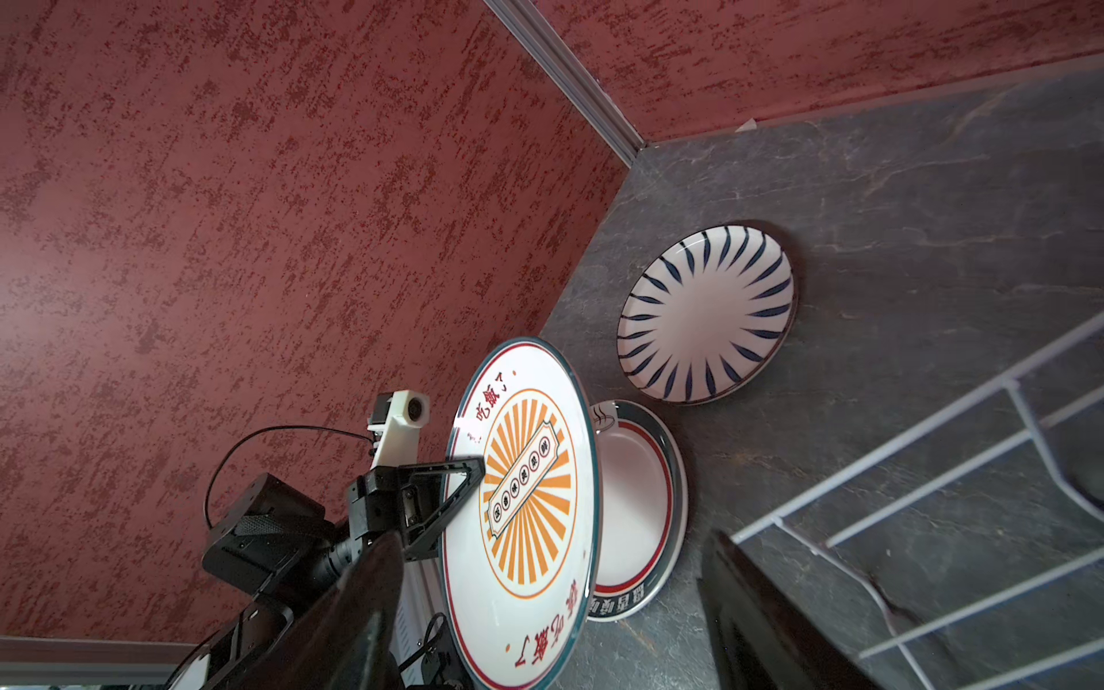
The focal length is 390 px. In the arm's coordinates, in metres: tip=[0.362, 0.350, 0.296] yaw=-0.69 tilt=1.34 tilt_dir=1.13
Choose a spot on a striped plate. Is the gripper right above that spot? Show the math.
Striped plate: pixel (710, 305)
Going straight down, the gripper lands at: (877, 655)
Offset right in the image ≈ -0.004 m
Offset up in the image ≈ 0.282 m
Image right, in the arm's axes = (cos(yaw), sin(yaw)) = (cos(-0.69), sin(-0.69)) = (0.771, -0.637)
Image up, in the arm's axes = (-sin(yaw), cos(yaw)) = (0.637, 0.771)
Move = offset right * image right + offset up * image up = -0.004 * (0.771, -0.637) + 0.282 * (0.637, 0.771) = (0.177, 0.220) m
New position = tip + move = (0.362, 0.350) + (0.177, 0.220) = (0.539, 0.570) m
Distance to move = sqrt(0.177^2 + 0.220^2) = 0.282 m
Lined up (within 0.02 m)? 0.282 >= 0.02, so no
